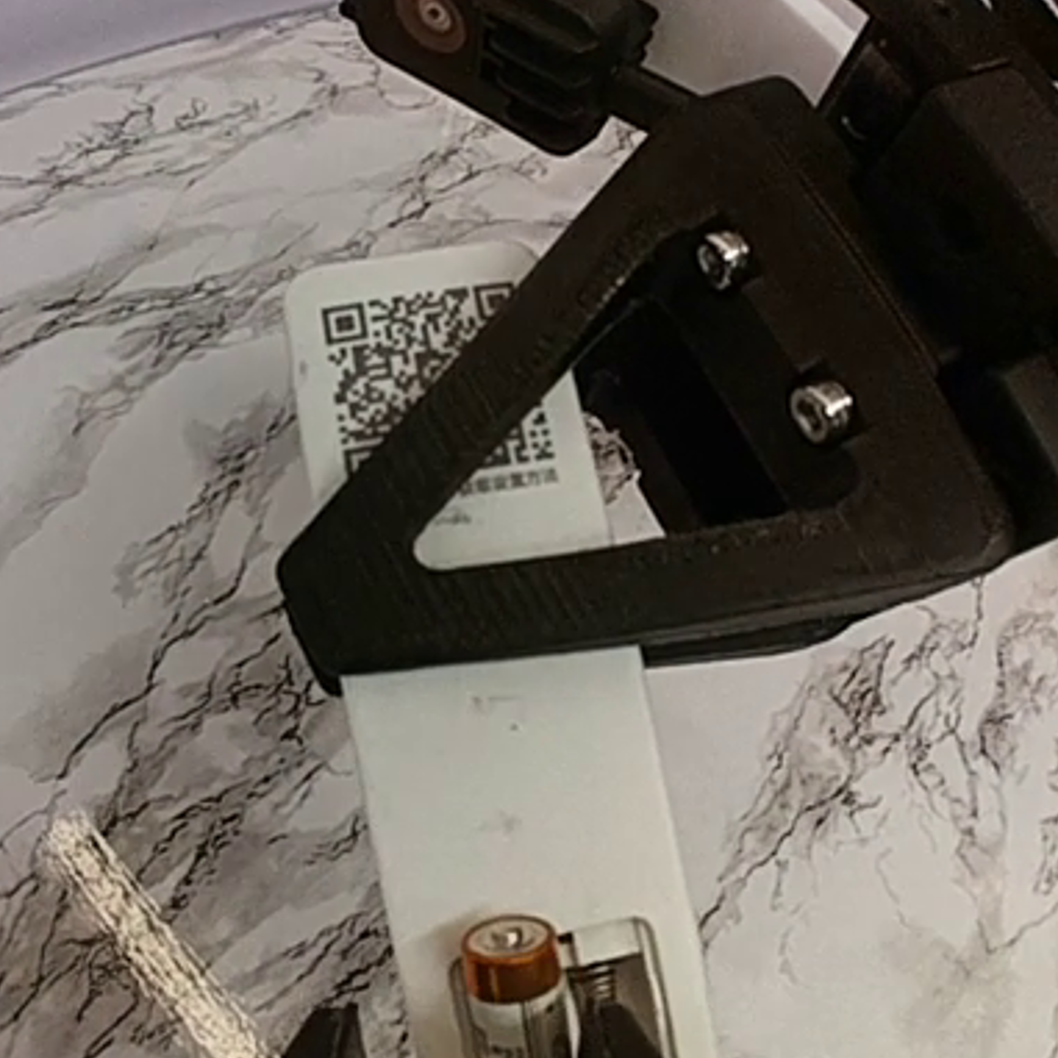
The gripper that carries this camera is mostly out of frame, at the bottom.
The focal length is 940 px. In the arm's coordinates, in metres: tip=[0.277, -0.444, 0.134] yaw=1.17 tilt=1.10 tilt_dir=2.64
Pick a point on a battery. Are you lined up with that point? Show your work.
Battery: at (515, 984)
Going straight down, the gripper lands at: (471, 1048)
Gap right in the picture ~ 0.002 m
Gap up in the picture ~ 0.004 m
Picture right, in the arm's axes = (cos(yaw), sin(yaw)) = (cos(1.17), sin(1.17)) = (0.390, 0.921)
Picture up, in the arm's axes = (-sin(yaw), cos(yaw)) = (-0.921, 0.390)
Move = gap right * picture right + gap up * picture up = 0.002 * (0.390, 0.921) + 0.004 * (-0.921, 0.390) = (-0.003, 0.003) m
New position = tip + move = (0.277, -0.444) + (-0.003, 0.003) = (0.274, -0.441) m
Distance to move = sqrt((-0.003)**2 + 0.003**2) = 0.004 m
Lined up (within 0.02 m)? 0.004 < 0.02, so yes
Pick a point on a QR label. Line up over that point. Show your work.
QR label: at (392, 345)
Going straight down, the gripper lands at: (471, 1048)
Gap right in the picture ~ -0.015 m
Gap up in the picture ~ 0.076 m
Picture right, in the arm's axes = (cos(yaw), sin(yaw)) = (cos(1.17), sin(1.17)) = (0.390, 0.921)
Picture up, in the arm's axes = (-sin(yaw), cos(yaw)) = (-0.921, 0.390)
Move = gap right * picture right + gap up * picture up = -0.015 * (0.390, 0.921) + 0.076 * (-0.921, 0.390) = (-0.076, 0.016) m
New position = tip + move = (0.277, -0.444) + (-0.076, 0.016) = (0.201, -0.428) m
Distance to move = sqrt((-0.076)**2 + 0.016**2) = 0.078 m
Lined up before moving (within 0.02 m)? 0.078 >= 0.02, so no
